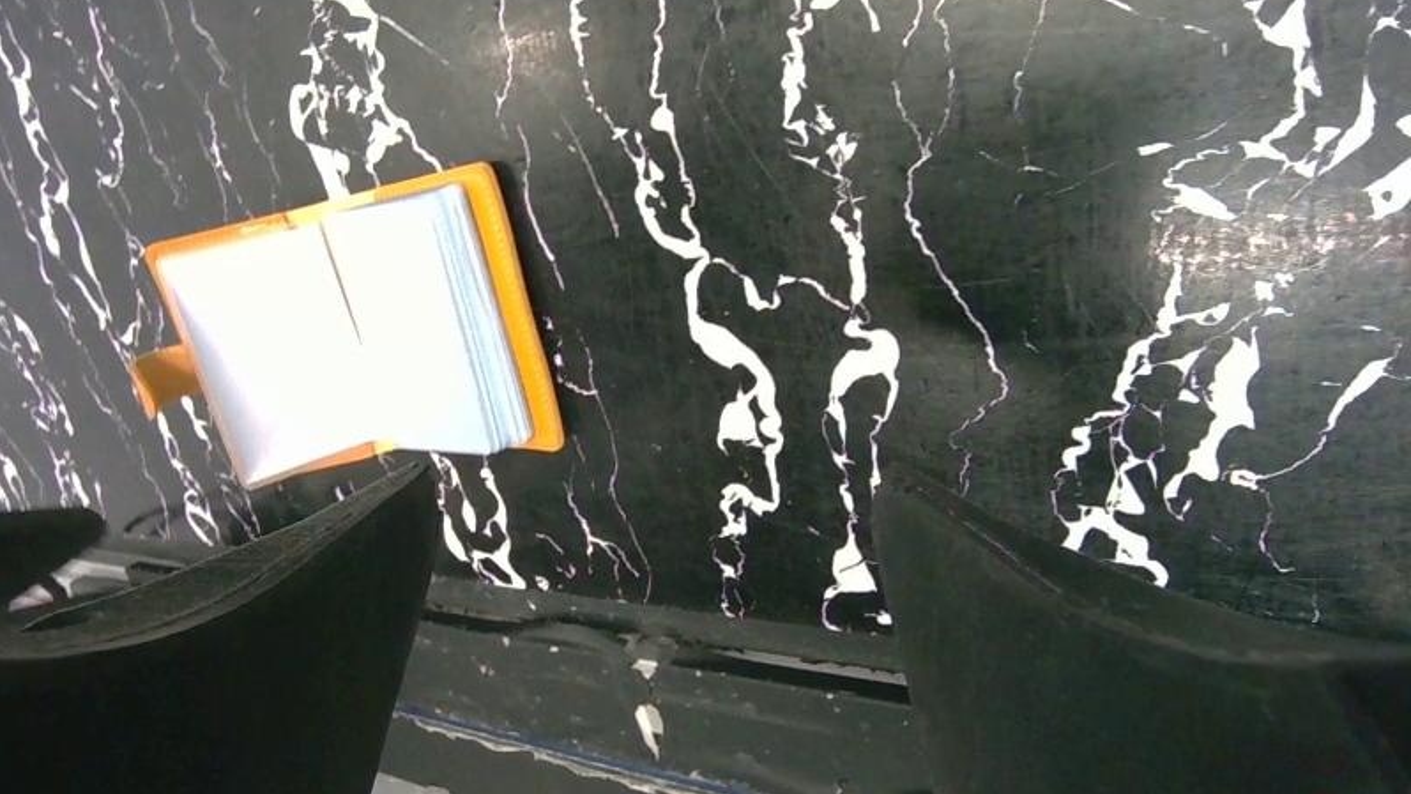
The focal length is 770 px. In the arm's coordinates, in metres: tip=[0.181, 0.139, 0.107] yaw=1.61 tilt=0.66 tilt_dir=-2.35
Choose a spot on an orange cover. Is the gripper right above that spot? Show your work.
Orange cover: at (163, 374)
Where the gripper would land: (805, 331)
Error right in the picture ≈ -0.240 m
Error up in the picture ≈ -0.041 m
Picture right, in the arm's axes = (cos(yaw), sin(yaw)) = (cos(1.61), sin(1.61)) = (-0.039, 0.999)
Picture up, in the arm's axes = (-sin(yaw), cos(yaw)) = (-0.999, -0.039)
Move = error right · picture right + error up · picture up = -0.240 · (-0.039, 0.999) + (-0.041) · (-0.999, -0.039) = (0.050, -0.238) m
Goal = tip + move = (0.181, 0.139) + (0.050, -0.238) = (0.231, -0.099) m
Distance to move = √(0.050² + (-0.238)²) = 0.243 m
Lined up (within 0.02 m)? 0.243 ≥ 0.02, so no
